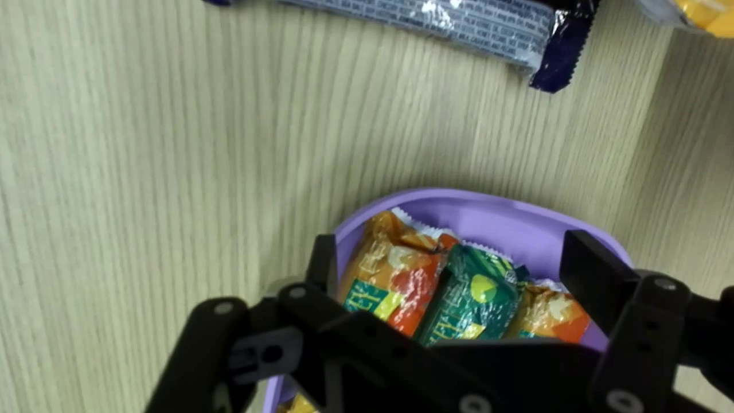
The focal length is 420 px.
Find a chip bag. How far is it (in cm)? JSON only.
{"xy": [472, 310], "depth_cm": 20.0}
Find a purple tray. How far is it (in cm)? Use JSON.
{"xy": [516, 227], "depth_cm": 22.3}
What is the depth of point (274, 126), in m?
0.185
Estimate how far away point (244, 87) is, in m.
0.176
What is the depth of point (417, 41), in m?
0.184
